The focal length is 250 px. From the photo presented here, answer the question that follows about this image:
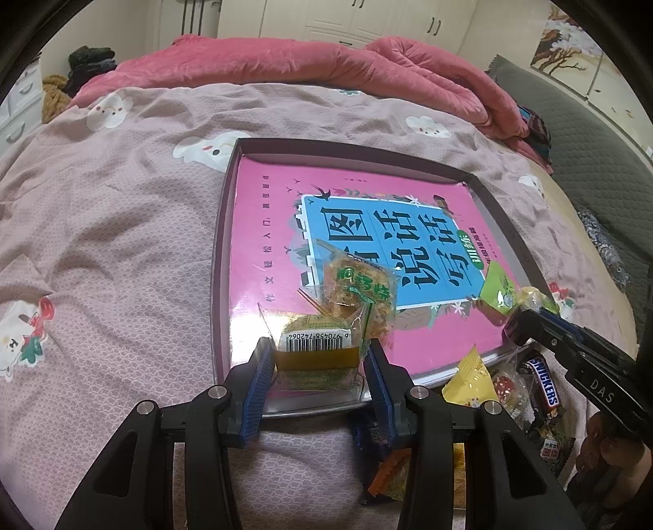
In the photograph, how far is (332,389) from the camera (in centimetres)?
11.5

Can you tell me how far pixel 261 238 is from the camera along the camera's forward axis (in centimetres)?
17.7

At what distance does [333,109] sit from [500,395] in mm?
389

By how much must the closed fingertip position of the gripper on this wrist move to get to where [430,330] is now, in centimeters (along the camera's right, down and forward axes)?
(7.8, 0.1, 3.5)

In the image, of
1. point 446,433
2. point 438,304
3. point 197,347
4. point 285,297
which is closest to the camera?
point 446,433

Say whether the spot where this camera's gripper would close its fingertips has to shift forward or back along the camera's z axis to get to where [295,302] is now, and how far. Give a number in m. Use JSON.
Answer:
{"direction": "forward", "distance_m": 0.026}

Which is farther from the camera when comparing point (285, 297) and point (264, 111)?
point (264, 111)

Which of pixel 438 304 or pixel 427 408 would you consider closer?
pixel 427 408

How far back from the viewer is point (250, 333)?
13.8 centimetres

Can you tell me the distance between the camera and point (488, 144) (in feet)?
1.576

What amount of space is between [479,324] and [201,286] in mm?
211

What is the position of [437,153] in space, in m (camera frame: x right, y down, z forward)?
(0.171, -0.186, 0.309)

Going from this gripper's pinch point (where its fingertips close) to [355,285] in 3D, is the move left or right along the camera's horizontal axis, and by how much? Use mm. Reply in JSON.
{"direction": "right", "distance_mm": 19}

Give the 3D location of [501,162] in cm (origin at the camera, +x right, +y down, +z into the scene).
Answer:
(44.0, -28.6, 44.8)

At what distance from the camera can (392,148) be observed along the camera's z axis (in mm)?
287

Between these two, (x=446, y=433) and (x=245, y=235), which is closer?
(x=446, y=433)

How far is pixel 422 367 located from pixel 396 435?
0.320 feet

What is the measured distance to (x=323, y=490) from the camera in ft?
0.320

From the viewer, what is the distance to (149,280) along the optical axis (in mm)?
139

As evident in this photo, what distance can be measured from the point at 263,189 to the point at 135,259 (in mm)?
121

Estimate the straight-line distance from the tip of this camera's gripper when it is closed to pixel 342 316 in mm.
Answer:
19

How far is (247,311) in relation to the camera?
5.73 inches

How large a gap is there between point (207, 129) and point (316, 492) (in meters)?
0.345

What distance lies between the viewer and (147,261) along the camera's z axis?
0.482ft

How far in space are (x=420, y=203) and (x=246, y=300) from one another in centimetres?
20.6

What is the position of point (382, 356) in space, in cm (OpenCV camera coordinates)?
(2.6, 3.3, 10.1)

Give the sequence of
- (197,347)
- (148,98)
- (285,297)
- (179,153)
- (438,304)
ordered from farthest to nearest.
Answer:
(148,98) → (179,153) → (438,304) → (285,297) → (197,347)
